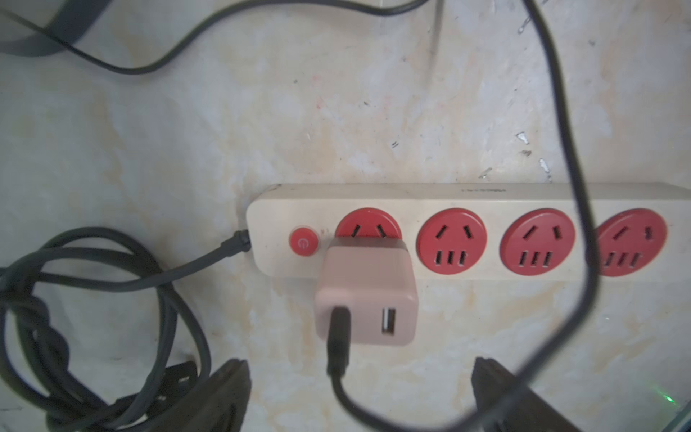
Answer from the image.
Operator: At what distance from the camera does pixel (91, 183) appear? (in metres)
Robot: 0.150 metres
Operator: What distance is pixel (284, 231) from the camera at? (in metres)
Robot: 0.133 metres
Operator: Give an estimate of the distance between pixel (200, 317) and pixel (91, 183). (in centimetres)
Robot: 11.0 centimetres
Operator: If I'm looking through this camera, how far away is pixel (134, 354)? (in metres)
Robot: 0.210 metres
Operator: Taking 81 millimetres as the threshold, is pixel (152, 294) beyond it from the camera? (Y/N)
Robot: Y
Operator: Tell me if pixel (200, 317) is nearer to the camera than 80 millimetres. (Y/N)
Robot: N
